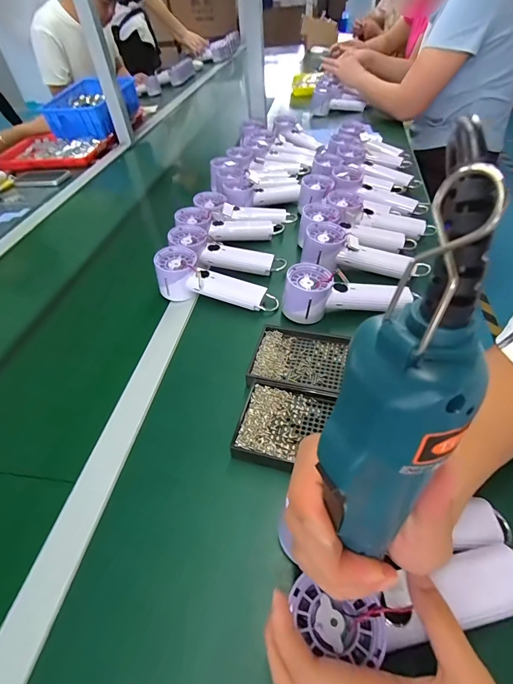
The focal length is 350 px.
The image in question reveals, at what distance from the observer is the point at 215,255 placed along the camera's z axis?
56.8cm

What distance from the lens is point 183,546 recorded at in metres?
0.398

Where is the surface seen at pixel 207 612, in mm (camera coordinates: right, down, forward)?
(-49, 270, 345)

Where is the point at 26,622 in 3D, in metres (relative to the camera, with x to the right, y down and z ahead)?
(-0.230, 0.279, 0.346)

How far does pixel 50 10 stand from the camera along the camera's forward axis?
126.9 cm

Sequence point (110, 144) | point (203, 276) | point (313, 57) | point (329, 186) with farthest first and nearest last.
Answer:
point (313, 57) → point (110, 144) → point (329, 186) → point (203, 276)

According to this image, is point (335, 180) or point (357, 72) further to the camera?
point (357, 72)

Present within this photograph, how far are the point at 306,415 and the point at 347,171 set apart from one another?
536 mm

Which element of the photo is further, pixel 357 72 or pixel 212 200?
pixel 357 72

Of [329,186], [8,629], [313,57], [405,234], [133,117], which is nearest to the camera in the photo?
[8,629]

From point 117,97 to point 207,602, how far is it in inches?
48.75

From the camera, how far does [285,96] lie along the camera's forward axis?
2278 millimetres

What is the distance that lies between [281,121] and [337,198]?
0.452m

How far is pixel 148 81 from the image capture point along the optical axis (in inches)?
57.78

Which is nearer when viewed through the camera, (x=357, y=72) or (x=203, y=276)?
(x=203, y=276)

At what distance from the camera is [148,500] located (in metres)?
0.425

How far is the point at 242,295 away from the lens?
20.37 inches

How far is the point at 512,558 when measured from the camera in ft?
0.848

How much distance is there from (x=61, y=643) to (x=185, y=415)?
0.938 feet

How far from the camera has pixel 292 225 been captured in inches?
25.92

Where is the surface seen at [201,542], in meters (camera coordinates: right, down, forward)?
(-0.065, 0.237, 0.410)

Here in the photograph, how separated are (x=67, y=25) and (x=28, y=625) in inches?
73.11

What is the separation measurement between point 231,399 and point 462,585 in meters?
0.361
